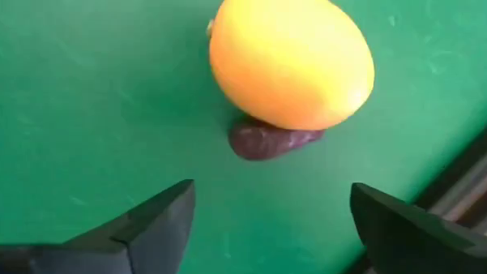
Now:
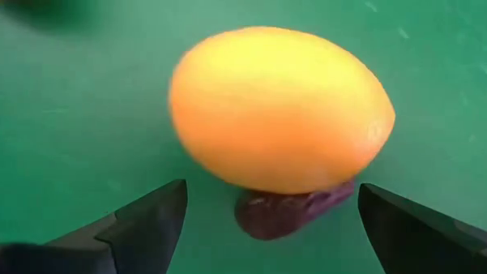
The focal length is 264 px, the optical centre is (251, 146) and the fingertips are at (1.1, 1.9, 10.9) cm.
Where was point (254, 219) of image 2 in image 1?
[248, 142]
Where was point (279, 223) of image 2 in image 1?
[265, 149]
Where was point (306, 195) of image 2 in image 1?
[289, 131]
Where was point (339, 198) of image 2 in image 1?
[311, 139]
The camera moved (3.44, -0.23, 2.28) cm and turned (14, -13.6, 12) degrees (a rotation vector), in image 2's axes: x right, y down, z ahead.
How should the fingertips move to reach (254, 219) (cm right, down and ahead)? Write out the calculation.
In image 1: (248, 142)
Lens distortion: small
With the camera's turn undone = (248, 142) rotated by (-14, 13.6, -12) degrees = (319, 202)
Parallax in x = 319 - 254 = 65 px
Pixels from centre = 319 - 251 = 68 px
Depth = (focal length · move right - pixels from centre · move ahead) / parallax = (264 · 3.44 - 68 · 2.28) / 65 = (908.16 - 155.04) / 65 = 753.12 / 65 = 11.6 cm
Right of the camera = (x - centre x) · depth / focal length = (254 - 251) · 11.6 / 264 = 0.1 cm
Down from the camera = (y - centre y) · depth / focal length = (219 - 146) · 11.6 / 264 = 3.2 cm
Offset = (right, down, depth) - fingertips = (0.1, 3.2, 11.6) - (1.1, 1.9, 10.9) = (-1.0, 1.3, 0.7) cm
Between the fingers? maybe
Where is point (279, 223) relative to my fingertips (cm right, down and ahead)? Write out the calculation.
In image 1: (265, 149)
Lens distortion: small
With the camera's turn undone = (265, 149) rotated by (-14, 13.6, -12) degrees = (339, 206)
Parallax in x = 339 - 279 = 60 px
Pixels from centre = 339 - 251 = 88 px
Depth = (focal length · move right - pixels from centre · move ahead) / parallax = (264 · 3.44 - 88 · 2.28) / 60 = (908.16 - 200.64) / 60 = 707.52 / 60 = 11.8 cm
Right of the camera = (x - centre x) · depth / focal length = (279 - 251) · 11.8 / 264 = 1.3 cm
Down from the camera = (y - centre y) · depth / focal length = (223 - 146) · 11.8 / 264 = 3.4 cm
Offset = (right, down, depth) - fingertips = (1.3, 3.4, 11.8) - (1.1, 1.9, 10.9) = (0.2, 1.5, 0.9) cm
Between the fingers? no
